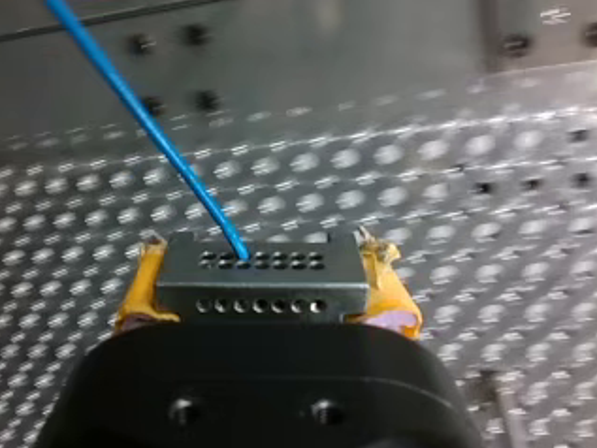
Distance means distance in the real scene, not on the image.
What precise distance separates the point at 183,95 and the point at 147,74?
0.84 inches

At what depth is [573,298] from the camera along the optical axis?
0.287 meters

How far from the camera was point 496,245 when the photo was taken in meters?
0.289

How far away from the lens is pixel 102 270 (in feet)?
1.031

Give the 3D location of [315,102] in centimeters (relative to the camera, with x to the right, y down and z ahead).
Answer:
(0.8, -5.8, 27.2)

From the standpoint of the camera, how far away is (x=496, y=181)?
0.270 metres

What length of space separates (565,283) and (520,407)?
0.072 m

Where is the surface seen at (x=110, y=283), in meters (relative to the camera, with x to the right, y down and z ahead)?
(-0.107, 0.034, 0.315)

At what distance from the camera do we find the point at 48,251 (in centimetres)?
31.8

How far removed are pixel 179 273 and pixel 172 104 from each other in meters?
0.190

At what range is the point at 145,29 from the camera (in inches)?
10.99

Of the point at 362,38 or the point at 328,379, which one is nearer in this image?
the point at 328,379

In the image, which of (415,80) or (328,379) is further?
(415,80)

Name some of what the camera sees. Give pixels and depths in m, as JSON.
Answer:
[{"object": "connector", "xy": [258, 272], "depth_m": 0.114}]

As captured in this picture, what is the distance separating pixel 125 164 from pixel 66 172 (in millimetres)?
36

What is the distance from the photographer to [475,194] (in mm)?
274

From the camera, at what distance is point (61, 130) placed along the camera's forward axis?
0.985ft
